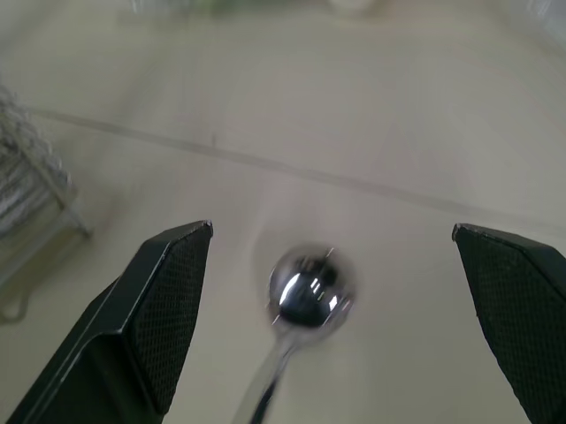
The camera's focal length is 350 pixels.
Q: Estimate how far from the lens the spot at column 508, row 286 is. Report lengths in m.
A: 0.076 metres
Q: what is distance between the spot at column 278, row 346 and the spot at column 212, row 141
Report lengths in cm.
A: 14.9 centimetres
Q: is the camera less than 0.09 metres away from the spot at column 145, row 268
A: Yep
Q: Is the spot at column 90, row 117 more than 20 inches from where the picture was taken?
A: Nope
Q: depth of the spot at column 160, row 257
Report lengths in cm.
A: 7.1 centimetres
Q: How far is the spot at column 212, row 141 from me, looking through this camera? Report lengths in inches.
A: 9.4 inches
